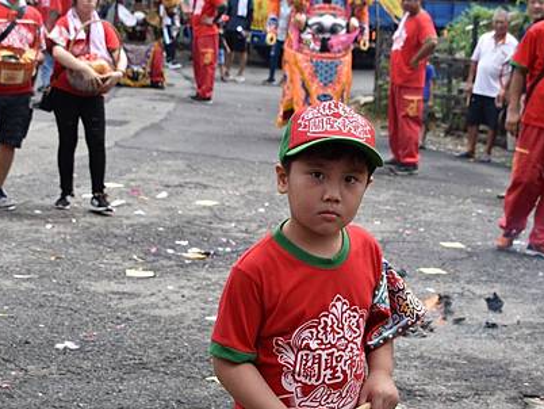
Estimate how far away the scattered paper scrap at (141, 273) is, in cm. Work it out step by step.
Edge pixels: (125, 273), (155, 273)
Real span: about 18.8 cm
Apparent span = 155 - 125 = 30 px
Focal length: about 1230 px
Depth = focal length * real span / apparent span = 1230 * 18.8 / 30 = 770.8 cm
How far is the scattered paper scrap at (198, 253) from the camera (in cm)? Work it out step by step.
Edge pixels: (182, 253), (212, 253)
Real span: about 20.1 cm
Apparent span = 212 - 182 = 30 px
Depth = focal length * real span / apparent span = 1230 * 20.1 / 30 = 824.1 cm
